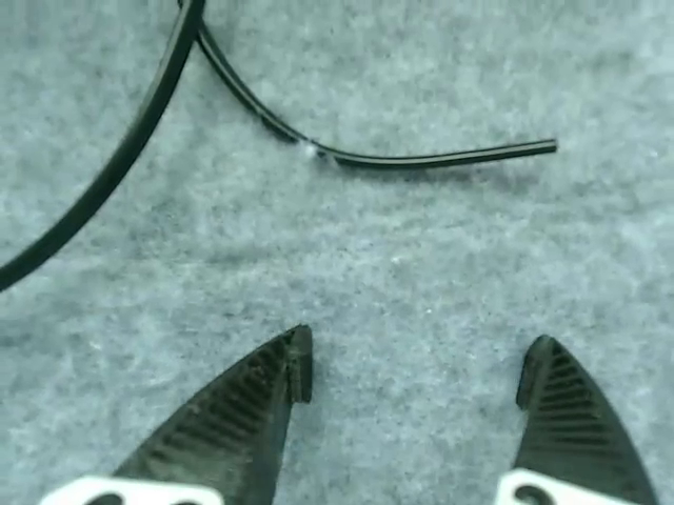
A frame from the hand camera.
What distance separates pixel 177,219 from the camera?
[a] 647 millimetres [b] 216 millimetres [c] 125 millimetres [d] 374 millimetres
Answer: [c]
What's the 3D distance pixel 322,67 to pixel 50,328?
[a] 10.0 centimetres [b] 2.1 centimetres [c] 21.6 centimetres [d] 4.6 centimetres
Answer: [a]
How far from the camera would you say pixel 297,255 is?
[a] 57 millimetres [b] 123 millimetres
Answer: [b]
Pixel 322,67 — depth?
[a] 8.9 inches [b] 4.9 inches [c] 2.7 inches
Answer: [b]
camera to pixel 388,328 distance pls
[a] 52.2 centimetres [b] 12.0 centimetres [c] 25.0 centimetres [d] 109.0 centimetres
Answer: [b]
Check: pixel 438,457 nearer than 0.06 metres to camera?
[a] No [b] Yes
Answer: [a]
